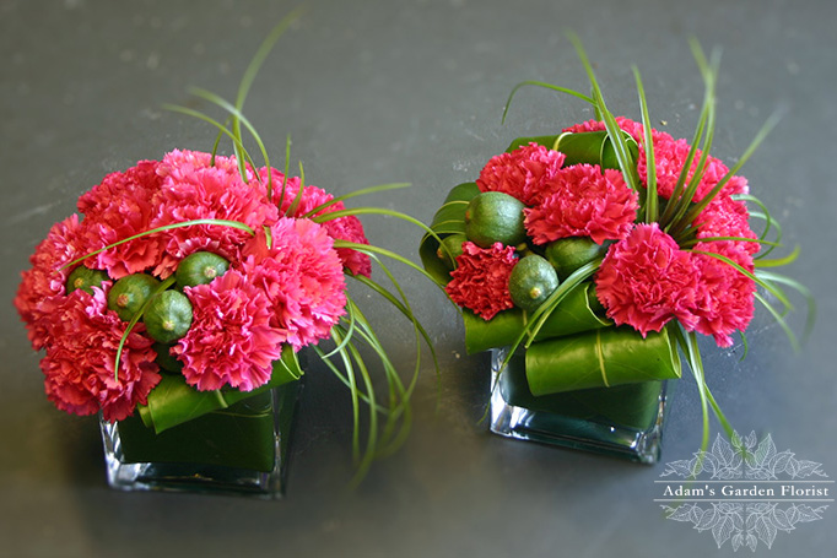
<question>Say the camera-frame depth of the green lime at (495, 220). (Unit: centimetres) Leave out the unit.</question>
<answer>105.0</answer>
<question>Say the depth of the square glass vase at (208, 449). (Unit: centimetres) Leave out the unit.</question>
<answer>110.0</answer>
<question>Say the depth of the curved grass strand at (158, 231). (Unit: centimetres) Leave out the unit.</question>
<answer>103.6</answer>
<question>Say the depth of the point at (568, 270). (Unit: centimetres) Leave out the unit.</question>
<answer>104.4</answer>
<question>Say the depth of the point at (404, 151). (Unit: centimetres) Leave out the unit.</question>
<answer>133.7</answer>
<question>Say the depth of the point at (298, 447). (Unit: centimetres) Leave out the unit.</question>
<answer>115.6</answer>
